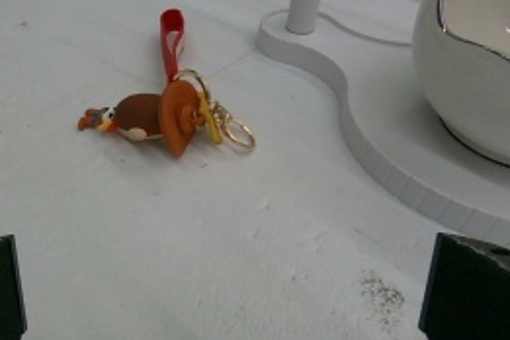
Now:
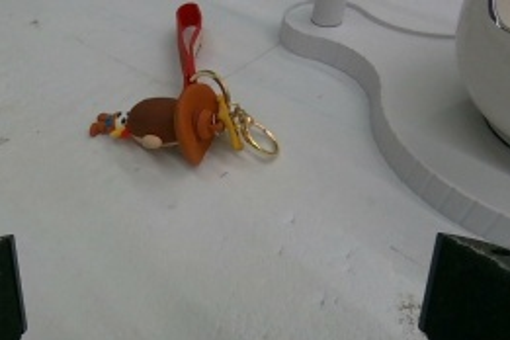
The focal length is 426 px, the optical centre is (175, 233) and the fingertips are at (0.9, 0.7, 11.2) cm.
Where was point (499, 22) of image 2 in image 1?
[446, 30]
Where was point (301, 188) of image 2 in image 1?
[275, 178]
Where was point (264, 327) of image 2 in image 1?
[241, 299]
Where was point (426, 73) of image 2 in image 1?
[389, 77]
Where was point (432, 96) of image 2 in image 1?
[393, 98]
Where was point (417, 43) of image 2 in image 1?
[379, 50]
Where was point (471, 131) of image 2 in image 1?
[427, 128]
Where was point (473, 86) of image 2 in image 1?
[429, 89]
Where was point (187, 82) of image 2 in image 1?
[170, 80]
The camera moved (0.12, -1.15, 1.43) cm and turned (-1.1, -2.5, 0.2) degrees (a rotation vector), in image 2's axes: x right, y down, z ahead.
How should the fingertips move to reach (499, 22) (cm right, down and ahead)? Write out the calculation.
In image 1: (446, 30)
Lens distortion: small
With the camera's turn undone = (446, 30) rotated by (1.1, 2.5, -0.2) degrees = (475, 13)
Disparity in x = 475 - 499 = -24 px
Pixels from centre = 475 - 175 = 300 px
Depth = (focal length · move right - pixels from centre · move ahead) / disparity = (426 · 0.12 - 300 · 1.43) / (-24) = (51.12 - 429) / (-24) = -377.88 / (-24) = 15.7 cm
Right of the camera = (x - centre x) · depth / focal length = (499 - 175) · 15.7 / 426 = 11.9 cm
Down from the camera = (y - centre y) · depth / focal length = (22 - 233) · 15.7 / 426 = -7.8 cm
Offset = (right, down, depth) - fingertips = (11.9, -7.8, 15.7) - (0.9, 0.7, 11.2) = (11.0, -8.5, 4.5) cm
Between the fingers? no
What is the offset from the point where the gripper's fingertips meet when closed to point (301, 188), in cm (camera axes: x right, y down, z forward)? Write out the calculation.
In image 1: (275, 178)
Lens distortion: small
With the camera's turn undone = (275, 178) rotated by (1.1, 2.5, -0.2) degrees = (295, 169)
Disparity in y = 169 - 188 = -19 px
Pixels from centre = 169 - 233 = -64 px
Depth = (focal length · move down - pixels from centre · move ahead) / disparity = (426 · (-1.15) - (-64) · 1.43) / (-19) = (-489.9 - (-91.52)) / (-19) = -398.38 / (-19) = 21.0 cm
Right of the camera = (x - centre x) · depth / focal length = (301 - 175) · 21.0 / 426 = 6.2 cm
Down from the camera = (y - centre y) · depth / focal length = (188 - 233) · 21.0 / 426 = -2.2 cm
Offset = (right, down, depth) - fingertips = (6.2, -2.2, 21.0) - (0.9, 0.7, 11.2) = (5.3, -2.9, 9.8) cm
Between the fingers? no
